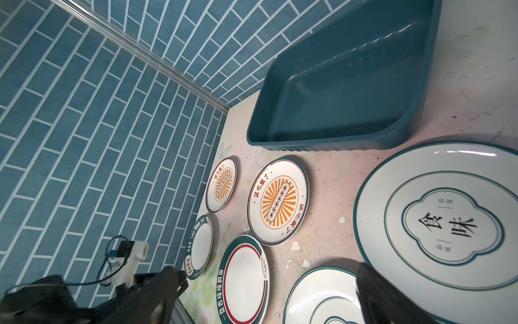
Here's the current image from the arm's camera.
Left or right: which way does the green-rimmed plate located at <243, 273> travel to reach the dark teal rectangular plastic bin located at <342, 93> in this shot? right
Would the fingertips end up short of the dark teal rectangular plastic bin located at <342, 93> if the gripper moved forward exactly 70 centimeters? no
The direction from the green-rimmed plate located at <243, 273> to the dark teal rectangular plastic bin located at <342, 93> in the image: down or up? up
